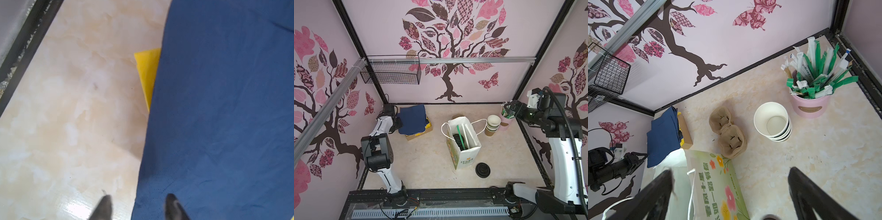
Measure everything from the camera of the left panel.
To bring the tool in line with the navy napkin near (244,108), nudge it right.
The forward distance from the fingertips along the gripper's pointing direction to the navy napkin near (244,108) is 5.9 cm.
